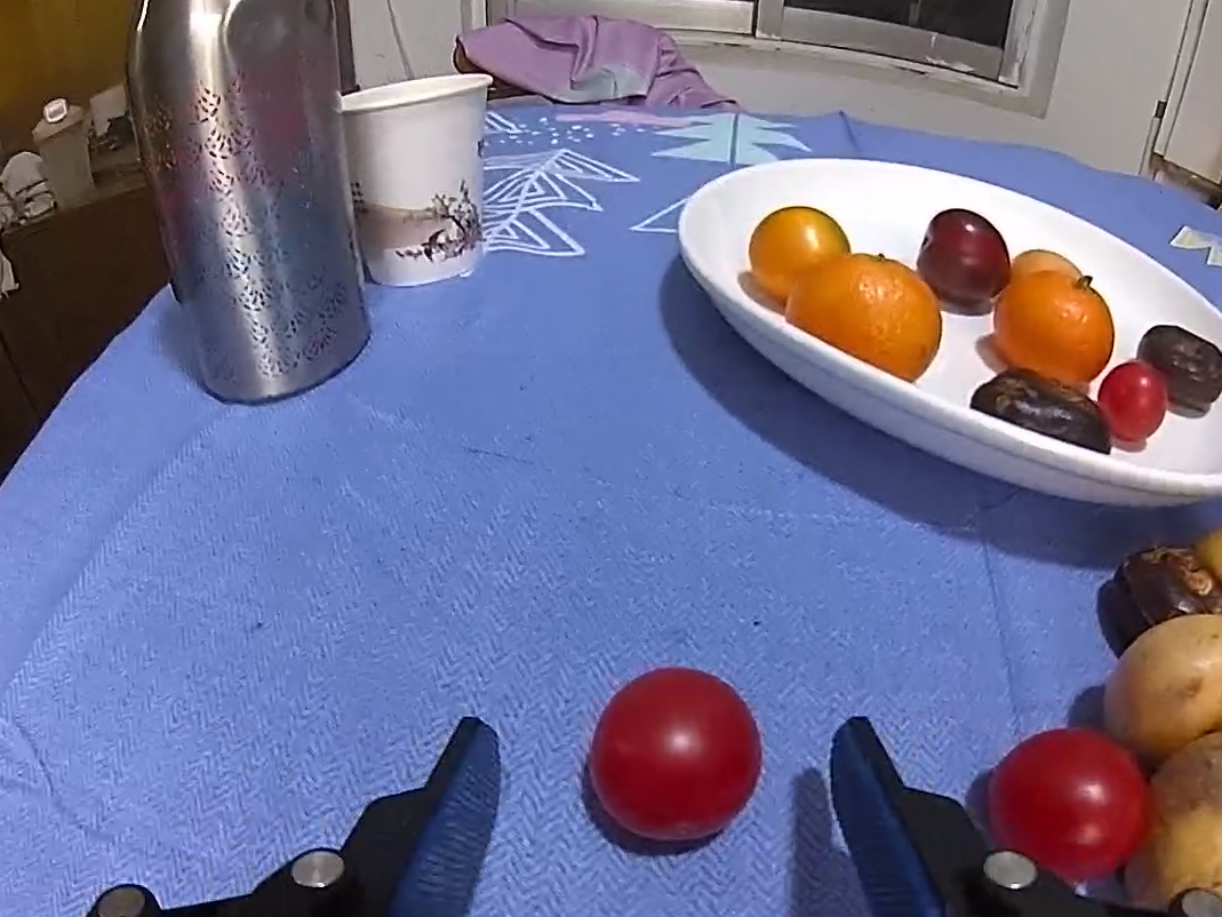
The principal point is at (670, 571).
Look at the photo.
Operator: Give the paper cup's coordinates in the camera frame, in cm, with axes x right, y down, z forward.
Robot: -9.6, -14.9, 23.5
Operator: Measured from the camera, what are the coordinates of the steel bottle along x right, y down, z forward? Please use cm.
Robot: -12.1, -12.8, 14.7
